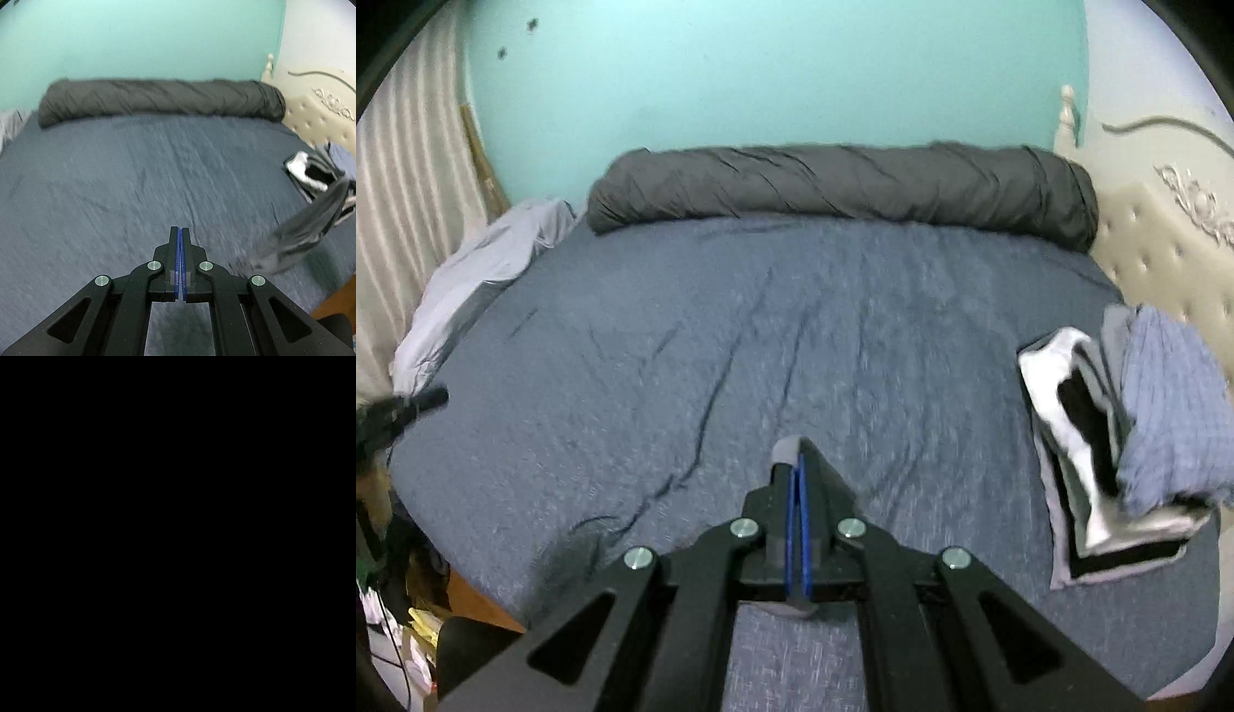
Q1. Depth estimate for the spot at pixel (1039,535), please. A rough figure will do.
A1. 0.31 metres

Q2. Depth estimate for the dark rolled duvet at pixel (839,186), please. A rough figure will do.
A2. 0.87 metres

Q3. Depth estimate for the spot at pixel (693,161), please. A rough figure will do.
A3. 0.94 metres

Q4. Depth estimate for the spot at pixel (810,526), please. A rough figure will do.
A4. 0.09 metres

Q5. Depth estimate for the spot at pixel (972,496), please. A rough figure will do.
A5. 0.38 metres

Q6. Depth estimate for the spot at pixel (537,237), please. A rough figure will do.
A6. 0.99 metres

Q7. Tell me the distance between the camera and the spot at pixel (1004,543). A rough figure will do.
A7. 0.32 metres

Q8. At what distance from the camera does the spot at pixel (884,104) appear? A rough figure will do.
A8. 0.84 metres

